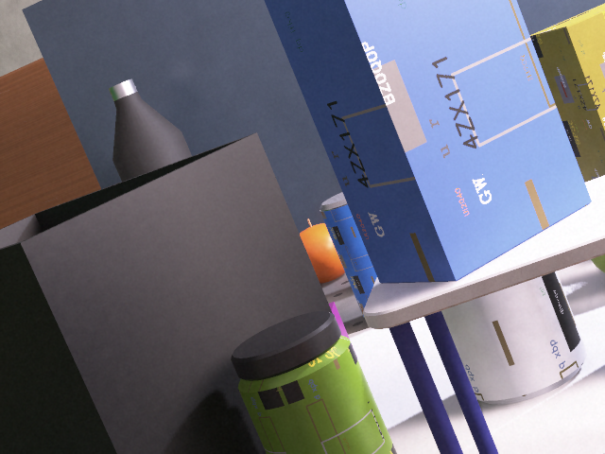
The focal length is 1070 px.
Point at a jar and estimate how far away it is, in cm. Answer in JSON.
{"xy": [309, 390], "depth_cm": 61.7}
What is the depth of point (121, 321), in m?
0.63
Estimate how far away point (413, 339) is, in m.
0.48
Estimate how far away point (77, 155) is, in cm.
173.9
